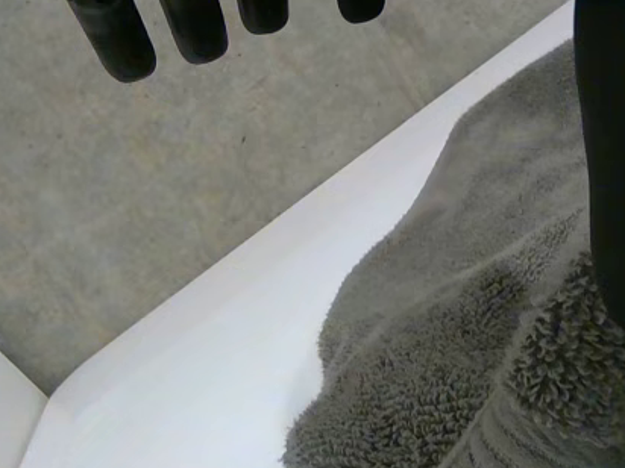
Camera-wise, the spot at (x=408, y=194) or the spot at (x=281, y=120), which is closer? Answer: the spot at (x=408, y=194)
